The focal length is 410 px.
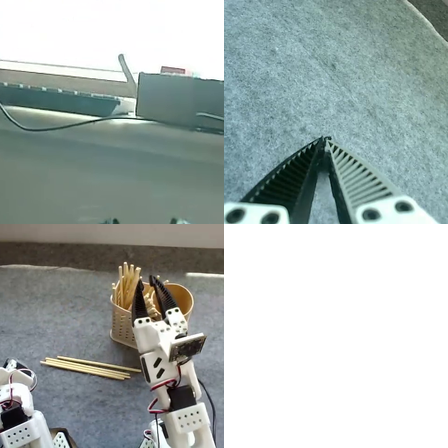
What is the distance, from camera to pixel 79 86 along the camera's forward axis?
33.49 inches

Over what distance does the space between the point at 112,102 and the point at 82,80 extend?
15.53 inches

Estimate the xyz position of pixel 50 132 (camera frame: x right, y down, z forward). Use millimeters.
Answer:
(-71, 24, 488)

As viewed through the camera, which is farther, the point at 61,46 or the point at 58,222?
the point at 61,46

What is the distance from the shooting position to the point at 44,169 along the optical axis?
0.506 meters

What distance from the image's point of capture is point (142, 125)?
436mm

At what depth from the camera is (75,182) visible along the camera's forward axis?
0.492 metres

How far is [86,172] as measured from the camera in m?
0.485

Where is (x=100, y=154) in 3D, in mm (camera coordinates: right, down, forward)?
(-14, 49, 476)

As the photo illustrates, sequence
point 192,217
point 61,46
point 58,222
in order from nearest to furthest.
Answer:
point 192,217 → point 58,222 → point 61,46

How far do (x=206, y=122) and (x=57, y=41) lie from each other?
52.1cm

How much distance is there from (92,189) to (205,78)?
185 mm

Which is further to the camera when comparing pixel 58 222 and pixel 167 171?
pixel 58 222

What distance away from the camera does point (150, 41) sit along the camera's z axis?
0.788 meters

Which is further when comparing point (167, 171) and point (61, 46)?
point (61, 46)

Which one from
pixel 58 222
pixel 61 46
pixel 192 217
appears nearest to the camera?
pixel 192 217

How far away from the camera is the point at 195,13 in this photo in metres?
0.729

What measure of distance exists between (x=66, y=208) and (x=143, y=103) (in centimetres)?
16.6

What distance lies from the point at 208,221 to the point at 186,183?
47 mm

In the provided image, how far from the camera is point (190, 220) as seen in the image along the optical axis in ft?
1.445

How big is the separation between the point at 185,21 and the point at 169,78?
1.150 feet

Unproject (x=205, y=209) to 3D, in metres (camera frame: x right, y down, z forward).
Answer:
(0.100, 0.105, 0.434)

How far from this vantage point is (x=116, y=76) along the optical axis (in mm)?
830
